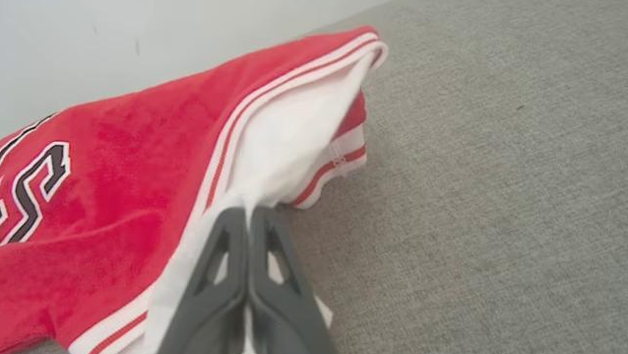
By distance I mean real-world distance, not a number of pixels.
measured distance the spot at pixel (542, 328) to the spot at pixel (69, 68) - 53 cm.
distance camera to the spot at pixel (69, 68) - 51 cm.
the spot at pixel (74, 7) camera range - 48 cm.
